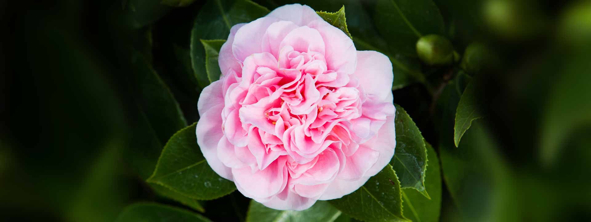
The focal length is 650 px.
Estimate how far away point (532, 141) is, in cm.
31.7
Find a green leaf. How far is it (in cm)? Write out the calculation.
Location: (409, 153)
Opposite edges: (399, 106), (418, 191)
Apparent size = √((418 − 399)² + (191 − 106)²) = 87 px
Real size ≈ 4.2 cm
Distance = focal length × real size / apparent size = 650 × 4.2 / 87 = 31.4 cm
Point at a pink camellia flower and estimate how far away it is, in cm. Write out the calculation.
Location: (297, 111)
Opposite edges: (224, 45), (370, 176)
Apparent size = √((370 − 224)² + (176 − 45)²) = 196 px
Real size ≈ 8.5 cm
Distance = focal length × real size / apparent size = 650 × 8.5 / 196 = 28.2 cm
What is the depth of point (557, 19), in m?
0.292
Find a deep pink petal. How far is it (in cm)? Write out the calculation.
Location: (262, 179)
Opposite edges: (236, 184), (287, 175)
Apparent size = √((287 − 236)² + (184 − 175)²) = 52 px
Real size ≈ 2.3 cm
Distance = focal length × real size / apparent size = 650 × 2.3 / 52 = 28.7 cm
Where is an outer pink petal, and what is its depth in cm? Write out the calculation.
Location: (211, 126)
Opposite edges: (209, 85), (215, 171)
Apparent size = √((215 − 209)² + (171 − 85)²) = 86 px
Real size ≈ 3.9 cm
Distance = focal length × real size / apparent size = 650 × 3.9 / 86 = 29.5 cm
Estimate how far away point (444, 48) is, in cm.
35.1
